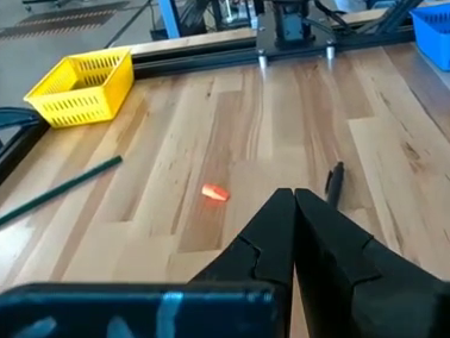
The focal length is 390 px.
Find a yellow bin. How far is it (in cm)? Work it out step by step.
Location: (76, 96)
Edge pixels: (24, 98), (132, 80)
Size in pixels = √((132 - 24)² + (98 - 80)²) = 109 px
Physical size ≈ 15.0 cm
Depth = focal length · physical size / size in pixels = 390 · 15.0 / 109 = 53.7 cm
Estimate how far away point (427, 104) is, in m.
0.453
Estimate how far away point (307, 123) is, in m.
0.458
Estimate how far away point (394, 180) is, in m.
0.357
